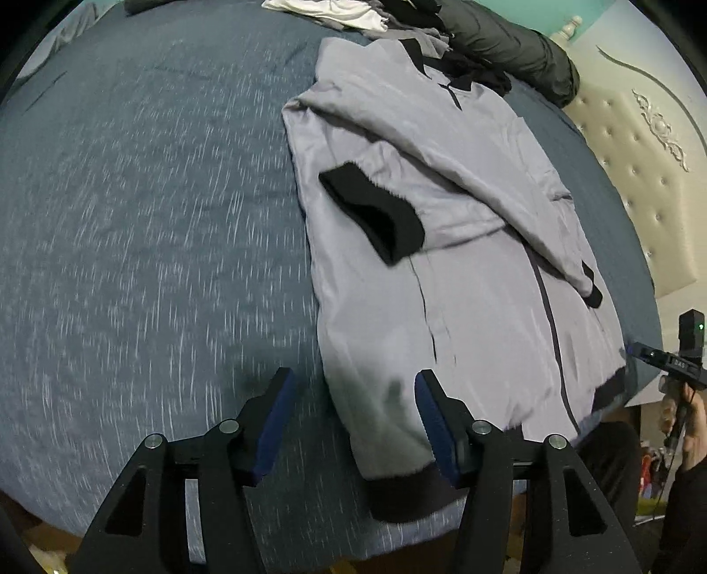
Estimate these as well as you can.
Question: The spot at pixel column 326, row 240 and the spot at pixel column 465, row 269: which is further from the camera?
Answer: The spot at pixel column 465, row 269 is further away.

Question: If I'm looking through this camera, how far away is the spot at pixel column 344, row 378?
Answer: The spot at pixel column 344, row 378 sits about 153 millimetres away.

Question: distance camera the spot at pixel column 347, row 448
Answer: 145 millimetres.

Question: Could you tell me how far apart the spot at pixel column 326, row 240 and the spot at pixel column 194, row 450 really are?
Answer: 142 millimetres or so.

Question: Looking at this photo, what's the depth of the spot at pixel column 194, row 450?
Answer: Depth: 64 millimetres.

